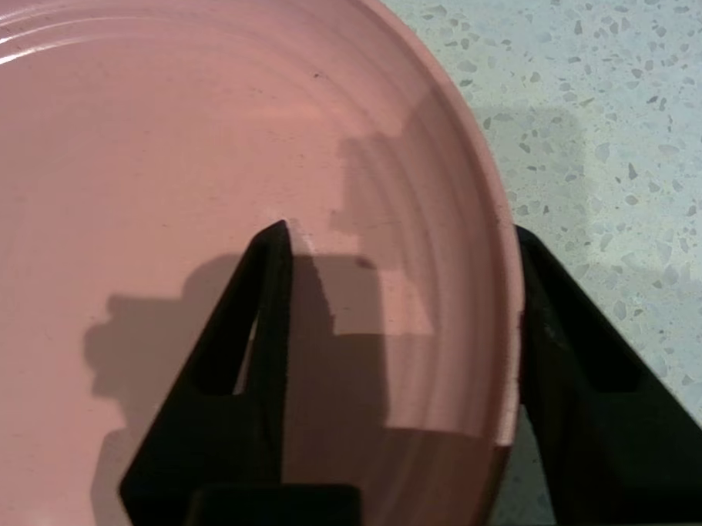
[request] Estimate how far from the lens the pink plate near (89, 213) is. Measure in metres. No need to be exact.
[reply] Looks like 0.15 metres.
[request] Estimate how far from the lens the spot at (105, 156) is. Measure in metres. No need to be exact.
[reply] Looks like 0.16 metres.
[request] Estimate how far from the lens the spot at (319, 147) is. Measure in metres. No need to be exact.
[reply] Looks like 0.15 metres.
